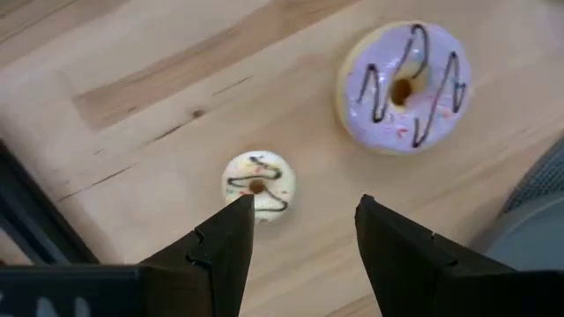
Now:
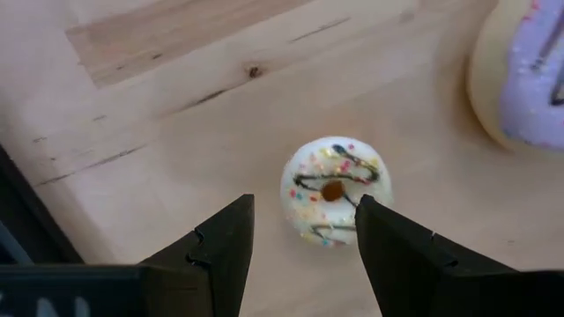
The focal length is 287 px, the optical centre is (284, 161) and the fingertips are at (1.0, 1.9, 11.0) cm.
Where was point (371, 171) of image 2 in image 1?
[275, 171]
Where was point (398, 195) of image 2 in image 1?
[302, 184]
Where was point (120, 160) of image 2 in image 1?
[113, 179]
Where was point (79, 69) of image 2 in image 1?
[80, 121]
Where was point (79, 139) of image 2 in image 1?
[84, 167]
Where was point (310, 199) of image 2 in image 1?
[239, 193]
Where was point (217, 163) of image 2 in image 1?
[179, 175]
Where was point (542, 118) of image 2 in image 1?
[369, 131]
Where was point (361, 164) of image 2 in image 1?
[268, 167]
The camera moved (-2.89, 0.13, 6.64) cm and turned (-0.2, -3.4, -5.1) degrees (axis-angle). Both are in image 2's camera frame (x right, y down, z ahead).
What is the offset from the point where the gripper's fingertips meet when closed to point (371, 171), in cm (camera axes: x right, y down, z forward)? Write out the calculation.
Match in image 1: (275, 171)
Lens distortion: small
With the camera's turn undone = (275, 171) rotated by (0.2, 3.4, 5.1) degrees = (291, 170)
Parallax in x = 291 - 371 = -80 px
Pixels from centre = 291 - 284 = 7 px
Depth = (focal length * move right - pixels from centre * move ahead) / parallax = (287 * (-2.89) - 7 * 6.64) / (-80) = (-829.43 - 46.48) / (-80) = -875.91 / (-80) = 10.9 cm
Right of the camera = (x - centre x) * depth / focal length = (371 - 284) * 10.9 / 287 = 3.3 cm
Down from the camera = (y - centre y) * depth / focal length = (171 - 161) * 10.9 / 287 = 0.4 cm
From the fingertips = (right, down, depth) - fingertips = (3.3, 0.4, 10.9) - (1.0, 1.9, 11.0) = (2.3, -1.5, -0.1) cm
If I closed now, would that point be between the fingertips? maybe
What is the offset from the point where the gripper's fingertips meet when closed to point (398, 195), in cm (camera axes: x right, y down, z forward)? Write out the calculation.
Match in image 1: (302, 184)
Lens distortion: small
With the camera's turn undone = (302, 184) rotated by (0.2, 3.4, 5.1) degrees = (317, 185)
Parallax in x = 317 - 398 = -81 px
Pixels from centre = 317 - 284 = 33 px
Depth = (focal length * move right - pixels from centre * move ahead) / parallax = (287 * (-2.89) - 33 * 6.64) / (-81) = (-829.43 - 219.12) / (-81) = -1048.55 / (-81) = 12.9 cm
Right of the camera = (x - centre x) * depth / focal length = (398 - 284) * 12.9 / 287 = 5.1 cm
Down from the camera = (y - centre y) * depth / focal length = (195 - 161) * 12.9 / 287 = 1.5 cm
From the fingertips = (right, down, depth) - fingertips = (5.1, 1.5, 12.9) - (1.0, 1.9, 11.0) = (4.1, -0.4, 1.9) cm
If I closed now, would that point be between the fingertips? no
